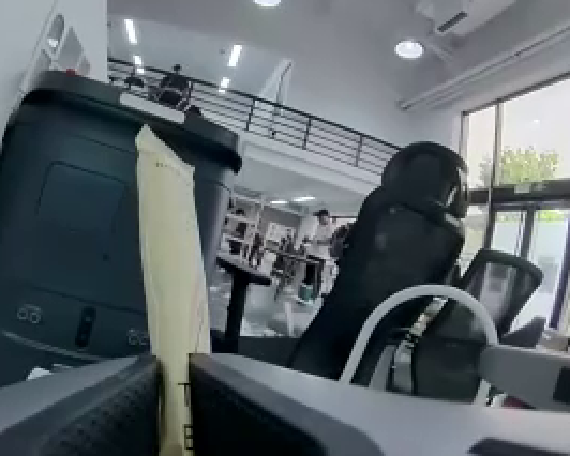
What's the distance to point (78,257) from the camera position?
=> 1.7 feet
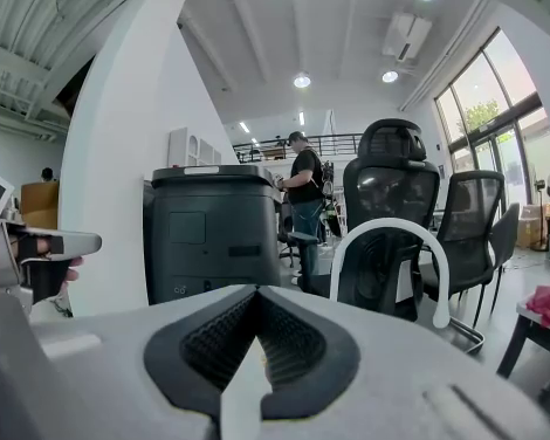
What's the distance to point (155,132) from the camera position?
=> 5.0 feet
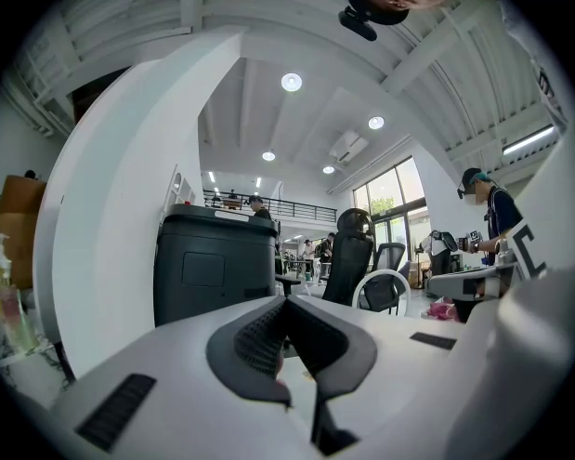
What's the distance to point (359,202) from the camera position?
=> 21.5 feet
